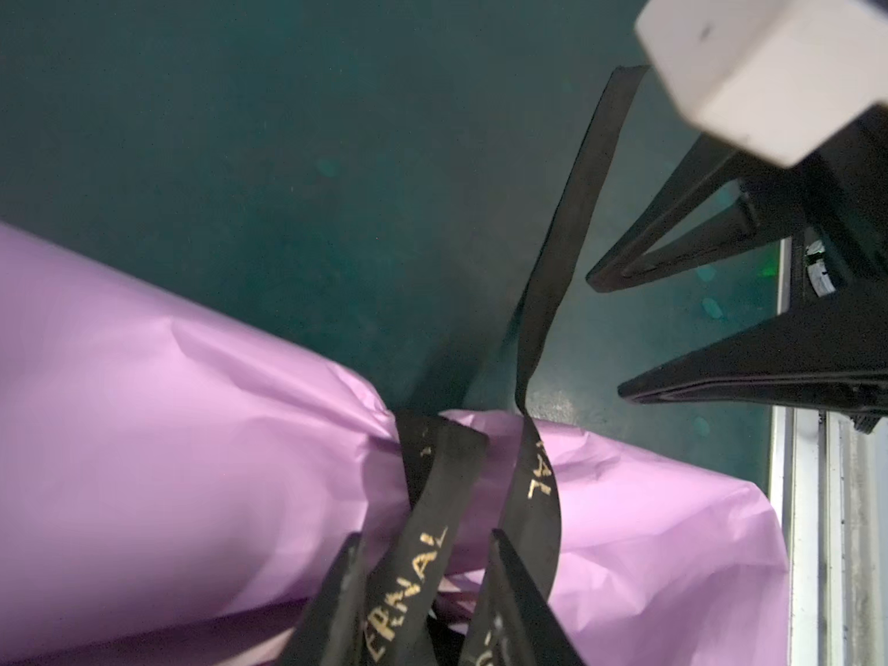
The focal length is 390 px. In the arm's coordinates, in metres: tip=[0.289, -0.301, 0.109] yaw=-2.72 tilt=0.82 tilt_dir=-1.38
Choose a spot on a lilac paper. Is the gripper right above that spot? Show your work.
Lilac paper: at (159, 522)
Going straight down, the gripper lands at: (371, 525)
Error right in the image: about -0.070 m
Error up in the image: about 0.008 m
Image right, in the arm's axes = (cos(yaw), sin(yaw)) = (cos(-2.72), sin(-2.72)) = (-0.912, -0.409)
Image up, in the arm's axes = (-sin(yaw), cos(yaw)) = (0.409, -0.912)
Move = error right * image right + error up * image up = -0.070 * (-0.912, -0.409) + 0.008 * (0.409, -0.912) = (0.067, 0.021) m
Target = tip + move = (0.289, -0.301) + (0.067, 0.021) = (0.356, -0.280) m
Length of the move = sqrt(0.067^2 + 0.021^2) = 0.070 m
Lined up (within 0.02 m)? 0.070 >= 0.02, so no
